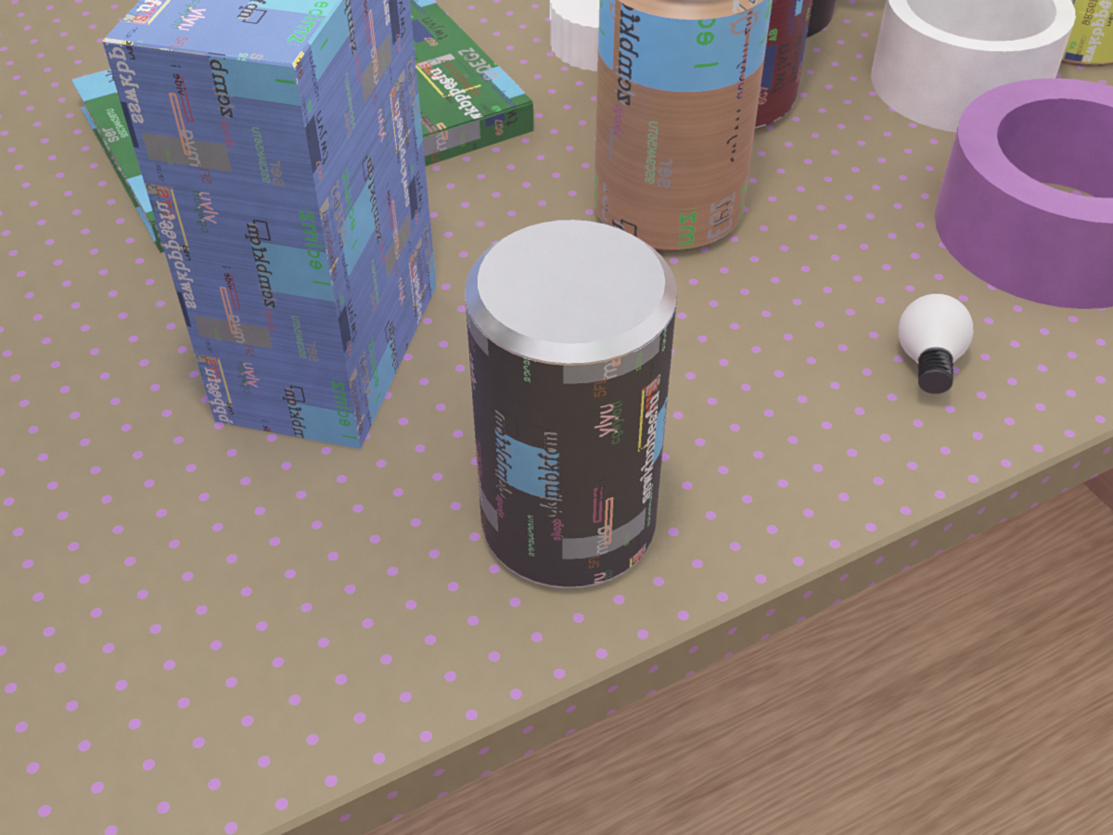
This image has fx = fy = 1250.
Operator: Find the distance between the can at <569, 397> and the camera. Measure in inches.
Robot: Its depth is about 14.9 inches.
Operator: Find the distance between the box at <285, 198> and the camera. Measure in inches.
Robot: Its depth is about 16.3 inches.
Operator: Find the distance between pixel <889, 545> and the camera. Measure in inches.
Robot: Its depth is about 18.7 inches.
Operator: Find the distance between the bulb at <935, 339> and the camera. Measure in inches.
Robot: Its depth is about 20.2 inches.
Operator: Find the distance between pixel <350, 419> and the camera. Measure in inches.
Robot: Its depth is about 19.3 inches.
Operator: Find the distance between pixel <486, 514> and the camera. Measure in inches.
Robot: Its depth is about 17.7 inches.
